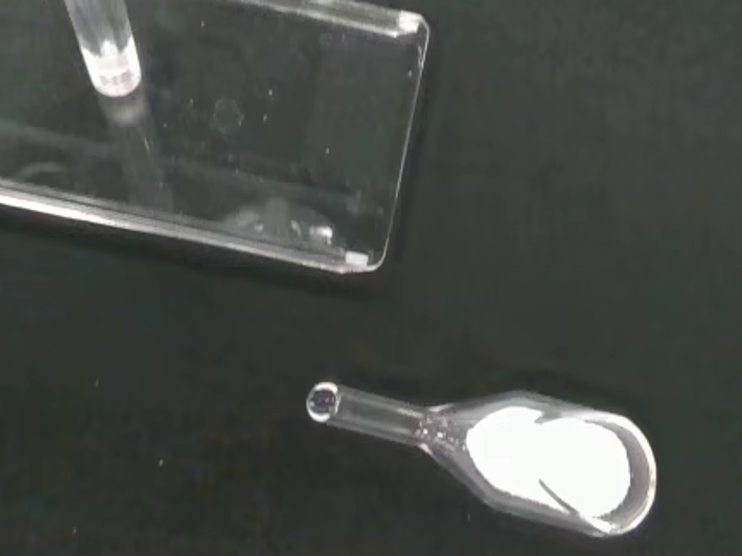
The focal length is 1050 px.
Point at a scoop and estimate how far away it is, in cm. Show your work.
Pixel: (550, 458)
Endpoints: (306, 400), (657, 488)
Size in the image = sqrt((657 - 306)^2 + (488 - 400)^2) = 362 px
Actual size: about 10.9 cm
Distance from the camera = focal length * actual size / size in the image = 1050 * 10.9 / 362 = 31.6 cm
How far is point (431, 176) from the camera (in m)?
0.358
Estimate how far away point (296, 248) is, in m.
0.342
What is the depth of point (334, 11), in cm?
37.6
